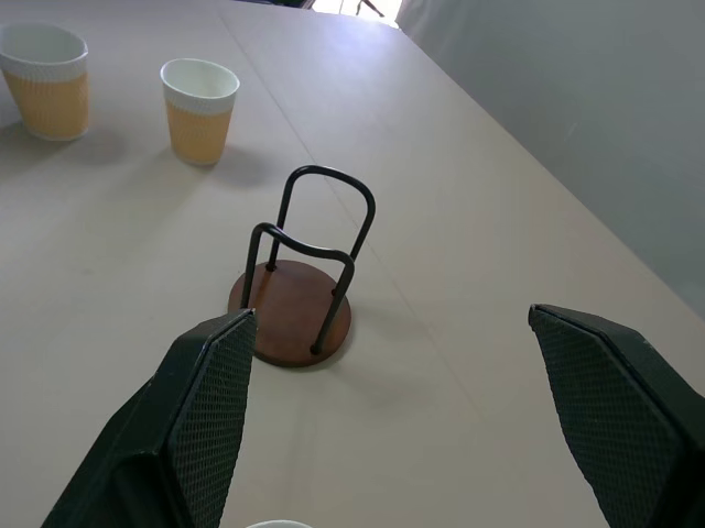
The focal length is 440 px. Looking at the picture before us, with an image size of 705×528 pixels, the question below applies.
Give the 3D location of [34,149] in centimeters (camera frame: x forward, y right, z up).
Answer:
(39.4, -29.1, 10.8)

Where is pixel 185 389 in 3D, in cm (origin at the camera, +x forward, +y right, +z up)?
(6.7, -2.5, -2.0)

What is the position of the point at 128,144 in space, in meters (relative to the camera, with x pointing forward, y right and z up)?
(0.436, -0.225, 0.123)

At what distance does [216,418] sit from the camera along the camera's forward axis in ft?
0.243

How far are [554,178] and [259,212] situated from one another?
54.4 centimetres

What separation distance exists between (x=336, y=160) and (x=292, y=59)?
0.252 meters

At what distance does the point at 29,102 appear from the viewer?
1.222 feet

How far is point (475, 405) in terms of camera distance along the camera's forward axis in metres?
0.362

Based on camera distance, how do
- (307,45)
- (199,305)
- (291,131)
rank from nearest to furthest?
(199,305), (291,131), (307,45)

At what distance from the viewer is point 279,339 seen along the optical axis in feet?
1.117

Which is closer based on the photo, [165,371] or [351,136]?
[165,371]

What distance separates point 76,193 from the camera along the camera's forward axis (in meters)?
0.378

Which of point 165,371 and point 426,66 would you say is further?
point 426,66

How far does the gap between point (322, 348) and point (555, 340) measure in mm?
264

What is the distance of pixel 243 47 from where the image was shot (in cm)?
65.2

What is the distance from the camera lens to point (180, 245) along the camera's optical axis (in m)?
0.378

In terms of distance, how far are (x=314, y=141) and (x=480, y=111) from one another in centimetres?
42.2

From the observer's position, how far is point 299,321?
0.357 m

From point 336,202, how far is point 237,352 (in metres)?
0.401

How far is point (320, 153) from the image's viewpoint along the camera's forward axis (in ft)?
1.750

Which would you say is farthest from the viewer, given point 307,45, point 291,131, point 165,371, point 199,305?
point 307,45

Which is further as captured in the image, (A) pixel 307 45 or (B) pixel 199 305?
(A) pixel 307 45

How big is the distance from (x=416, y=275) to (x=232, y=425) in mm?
376
